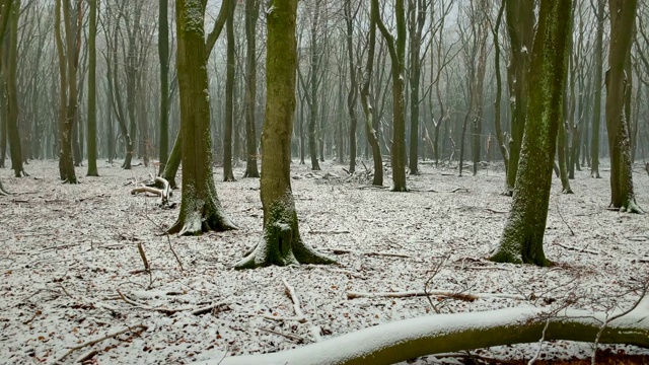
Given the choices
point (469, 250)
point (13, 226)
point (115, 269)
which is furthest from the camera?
point (13, 226)

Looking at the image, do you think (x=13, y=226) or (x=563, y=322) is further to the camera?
(x=13, y=226)

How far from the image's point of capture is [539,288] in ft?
13.8

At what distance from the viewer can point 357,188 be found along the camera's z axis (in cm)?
1476

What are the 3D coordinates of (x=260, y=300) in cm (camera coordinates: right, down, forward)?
(-56, 103, 385)

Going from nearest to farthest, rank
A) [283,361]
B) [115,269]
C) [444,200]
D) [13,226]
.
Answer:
[283,361], [115,269], [13,226], [444,200]

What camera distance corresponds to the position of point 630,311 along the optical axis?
3.02 m

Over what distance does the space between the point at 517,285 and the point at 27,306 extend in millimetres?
4362

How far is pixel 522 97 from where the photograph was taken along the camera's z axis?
35.9 feet

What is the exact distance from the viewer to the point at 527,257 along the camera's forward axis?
16.8 ft

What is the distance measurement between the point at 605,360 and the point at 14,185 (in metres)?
15.3

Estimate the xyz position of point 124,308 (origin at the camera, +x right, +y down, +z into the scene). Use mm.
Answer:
(-1646, 1037, 3621)

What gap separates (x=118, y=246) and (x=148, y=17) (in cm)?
2484

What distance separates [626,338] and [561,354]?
430 millimetres

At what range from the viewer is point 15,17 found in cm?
1520

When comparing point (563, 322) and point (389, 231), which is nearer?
point (563, 322)

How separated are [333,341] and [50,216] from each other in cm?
745

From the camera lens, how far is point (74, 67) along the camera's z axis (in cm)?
1498

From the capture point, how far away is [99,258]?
17.0 feet

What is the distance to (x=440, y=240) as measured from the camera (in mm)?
6574

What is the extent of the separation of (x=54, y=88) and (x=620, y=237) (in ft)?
108

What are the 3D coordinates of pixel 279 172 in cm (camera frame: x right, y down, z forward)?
(-50, -11, 488)

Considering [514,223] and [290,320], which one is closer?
[290,320]
